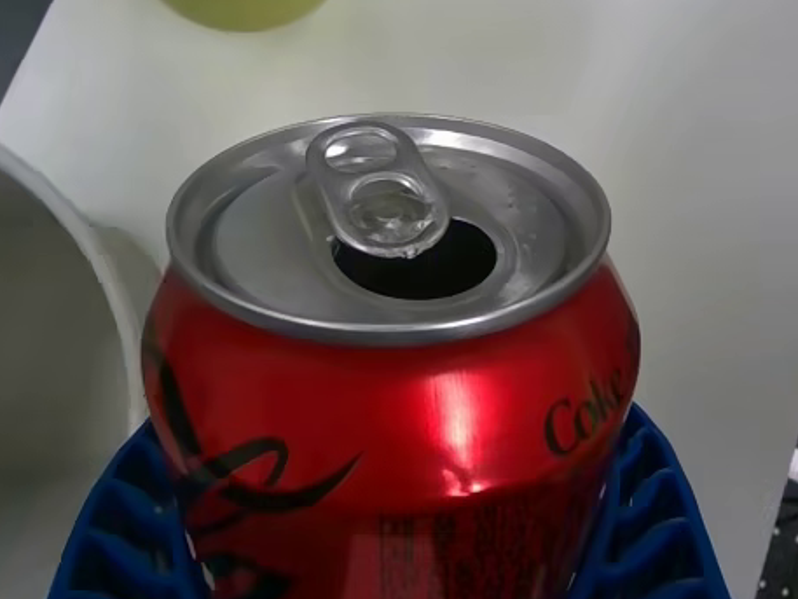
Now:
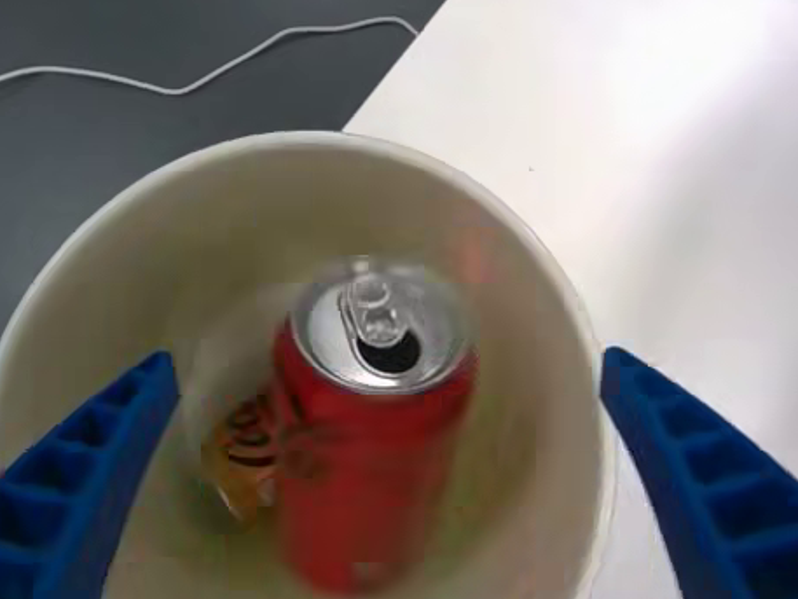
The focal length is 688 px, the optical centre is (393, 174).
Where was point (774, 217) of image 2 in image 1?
out of view
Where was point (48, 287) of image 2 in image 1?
out of view
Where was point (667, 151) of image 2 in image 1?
out of view
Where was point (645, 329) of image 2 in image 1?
out of view
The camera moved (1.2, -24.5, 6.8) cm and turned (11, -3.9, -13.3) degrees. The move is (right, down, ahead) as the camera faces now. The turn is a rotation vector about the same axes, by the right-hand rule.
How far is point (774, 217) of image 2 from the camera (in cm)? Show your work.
Same point in image 1: out of view, so can't triangulate
Depth ≈ 53.9 cm
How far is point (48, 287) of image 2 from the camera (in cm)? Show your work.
Same point in image 1: out of view, so can't triangulate
Depth ≈ 22.4 cm
